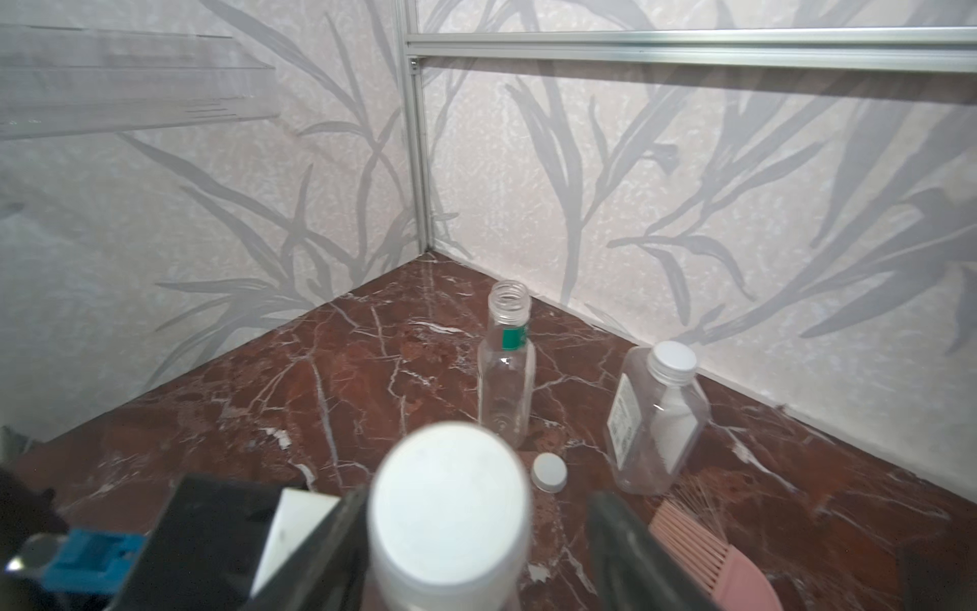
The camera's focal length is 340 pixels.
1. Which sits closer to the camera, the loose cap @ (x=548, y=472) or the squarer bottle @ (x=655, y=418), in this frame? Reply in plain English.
That's the squarer bottle.
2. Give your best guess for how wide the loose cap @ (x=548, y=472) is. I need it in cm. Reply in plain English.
It's about 4.2cm across.
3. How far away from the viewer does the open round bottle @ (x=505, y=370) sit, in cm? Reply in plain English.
About 36.1cm from the camera.
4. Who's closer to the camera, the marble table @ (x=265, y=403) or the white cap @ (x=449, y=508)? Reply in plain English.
The white cap, it seems.
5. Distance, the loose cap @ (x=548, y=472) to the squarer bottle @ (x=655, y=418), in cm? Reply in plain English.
The distance is about 13.9cm.
